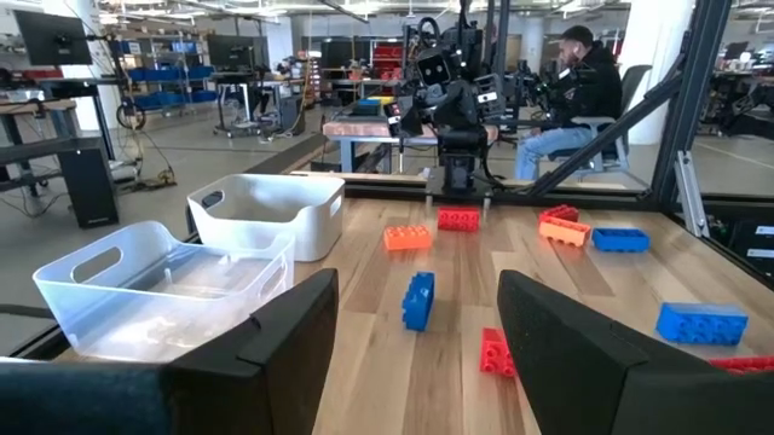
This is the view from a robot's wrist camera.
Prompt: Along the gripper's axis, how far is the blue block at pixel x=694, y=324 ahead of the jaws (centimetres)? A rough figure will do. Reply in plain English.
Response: Close to 20 centimetres.

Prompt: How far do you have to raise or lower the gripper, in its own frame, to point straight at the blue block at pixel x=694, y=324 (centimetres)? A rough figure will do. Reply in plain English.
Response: Move 15 centimetres down.

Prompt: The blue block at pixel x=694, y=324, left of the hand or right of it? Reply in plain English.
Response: Going by the photo, right.

